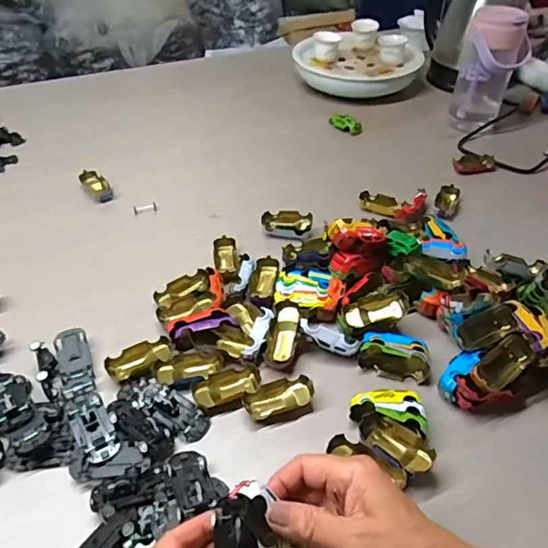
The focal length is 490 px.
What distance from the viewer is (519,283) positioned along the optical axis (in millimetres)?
533

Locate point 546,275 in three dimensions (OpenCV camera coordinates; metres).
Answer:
(0.284, 0.001, 0.510)

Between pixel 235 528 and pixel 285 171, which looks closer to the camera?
pixel 235 528

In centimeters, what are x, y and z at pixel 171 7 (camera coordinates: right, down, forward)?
(-46.1, -119.2, 219.4)

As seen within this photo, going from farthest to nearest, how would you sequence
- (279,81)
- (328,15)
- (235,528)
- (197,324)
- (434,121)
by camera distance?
(328,15), (279,81), (434,121), (197,324), (235,528)

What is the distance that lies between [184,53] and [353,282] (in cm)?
195.4

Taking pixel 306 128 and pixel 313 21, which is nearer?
pixel 306 128

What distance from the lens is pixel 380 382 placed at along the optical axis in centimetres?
47.0

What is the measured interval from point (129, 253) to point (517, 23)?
0.646 metres

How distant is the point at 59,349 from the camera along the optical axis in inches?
18.76

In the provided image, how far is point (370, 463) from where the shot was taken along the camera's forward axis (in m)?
0.322

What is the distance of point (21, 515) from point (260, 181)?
20.69 inches

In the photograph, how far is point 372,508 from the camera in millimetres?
303

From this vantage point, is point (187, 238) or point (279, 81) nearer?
point (187, 238)

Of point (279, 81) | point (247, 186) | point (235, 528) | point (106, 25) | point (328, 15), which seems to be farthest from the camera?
point (106, 25)

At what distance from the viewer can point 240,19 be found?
2148 millimetres

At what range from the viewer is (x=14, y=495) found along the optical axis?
0.390 meters

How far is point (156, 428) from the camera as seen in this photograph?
1.356 feet

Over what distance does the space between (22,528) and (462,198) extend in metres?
0.638

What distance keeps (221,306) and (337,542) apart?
0.890 ft

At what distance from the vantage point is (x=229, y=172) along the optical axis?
74.7 cm

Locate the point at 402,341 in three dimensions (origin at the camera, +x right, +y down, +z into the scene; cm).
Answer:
(12.4, 6.6, 47.4)

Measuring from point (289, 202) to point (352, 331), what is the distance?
26.7cm
